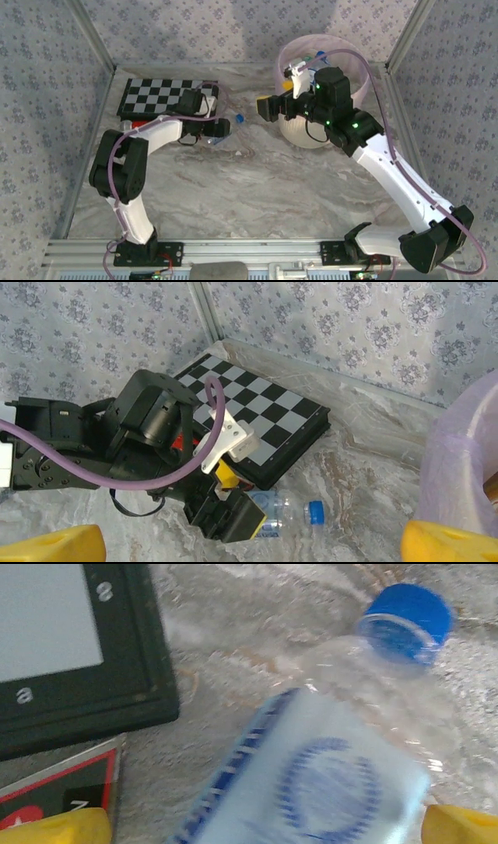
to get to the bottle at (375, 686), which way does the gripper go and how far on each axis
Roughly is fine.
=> 5 centimetres right, 1 centimetre up, 8 centimetres forward
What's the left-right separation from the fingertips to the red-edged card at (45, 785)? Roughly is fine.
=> 8 centimetres left
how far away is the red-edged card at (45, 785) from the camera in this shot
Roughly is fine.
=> Approx. 12 centimetres
